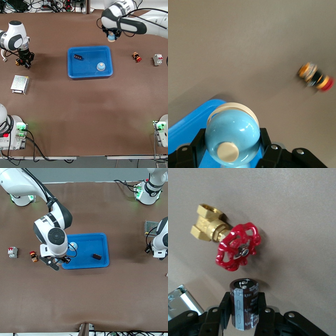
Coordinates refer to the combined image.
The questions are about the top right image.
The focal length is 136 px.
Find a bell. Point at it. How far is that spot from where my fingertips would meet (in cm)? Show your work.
Where the fingertips would meet: at (232, 133), depth ≈ 16.4 cm
Bell: at (231, 133), depth ≈ 12.2 cm
Forward = object depth − fingertip depth = 12.2 − 16.4 = -4.2 cm
Right of the fingertips ≈ 0.1 cm
Down from the fingertips ≈ -1.6 cm
Total distance = √(forward² + right² + down²) = √((-4.2)² + 0.1² + (-1.6)²) = 4.5 cm
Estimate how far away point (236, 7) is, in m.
0.302
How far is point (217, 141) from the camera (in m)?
0.123
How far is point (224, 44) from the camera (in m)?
0.305
